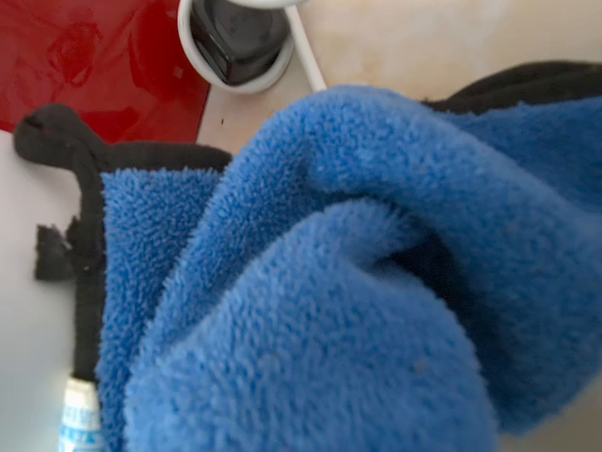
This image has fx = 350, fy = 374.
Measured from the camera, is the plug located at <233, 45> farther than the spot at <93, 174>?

Yes

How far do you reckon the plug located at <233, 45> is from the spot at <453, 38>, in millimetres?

Estimated: 94 mm.

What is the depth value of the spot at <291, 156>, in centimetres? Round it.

Maybe 7 cm.

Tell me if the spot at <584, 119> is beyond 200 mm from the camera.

No

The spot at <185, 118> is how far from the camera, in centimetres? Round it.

About 22 cm from the camera.

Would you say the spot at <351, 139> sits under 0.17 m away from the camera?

Yes

